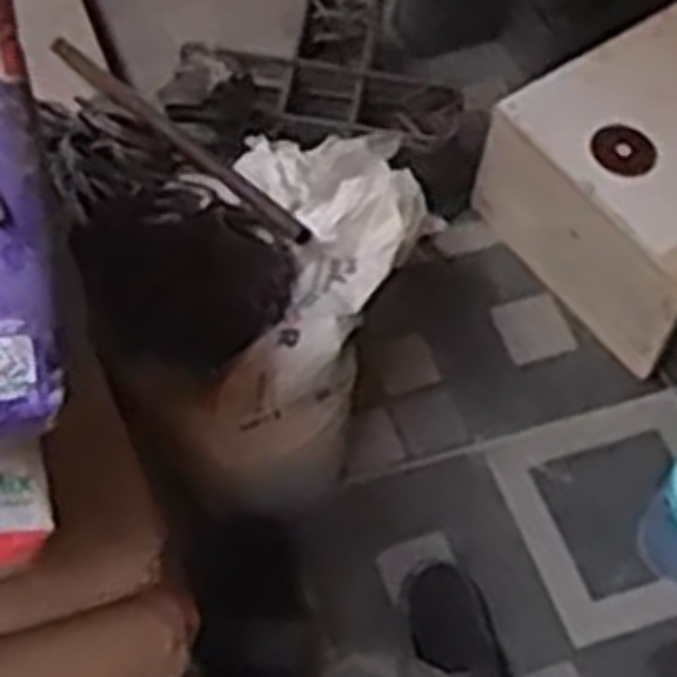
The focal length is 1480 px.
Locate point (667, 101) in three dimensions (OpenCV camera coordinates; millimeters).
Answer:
(417, -302, 1910)

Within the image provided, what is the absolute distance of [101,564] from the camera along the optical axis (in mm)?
1244

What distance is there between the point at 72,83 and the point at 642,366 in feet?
2.66

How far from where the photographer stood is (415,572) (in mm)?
1706

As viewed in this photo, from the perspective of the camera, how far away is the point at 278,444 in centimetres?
161.2

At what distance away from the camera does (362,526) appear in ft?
5.82

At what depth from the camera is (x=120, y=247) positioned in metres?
1.64

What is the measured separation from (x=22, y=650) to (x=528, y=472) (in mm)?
756

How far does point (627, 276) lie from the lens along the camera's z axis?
6.044 feet

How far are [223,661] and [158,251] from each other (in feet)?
1.48

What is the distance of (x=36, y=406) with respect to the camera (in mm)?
912

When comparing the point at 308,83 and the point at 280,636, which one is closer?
the point at 280,636

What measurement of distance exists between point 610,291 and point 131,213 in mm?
622

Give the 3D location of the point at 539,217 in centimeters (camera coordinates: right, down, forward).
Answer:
(26.0, -15.9, 195.0)

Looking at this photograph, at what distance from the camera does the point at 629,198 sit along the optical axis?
1.81 metres

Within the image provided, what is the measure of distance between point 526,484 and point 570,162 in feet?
1.30

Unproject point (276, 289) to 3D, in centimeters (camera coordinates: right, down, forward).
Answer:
(-6.8, -5.4, 160.9)

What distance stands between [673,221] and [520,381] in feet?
0.91

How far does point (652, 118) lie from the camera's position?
1.89 metres
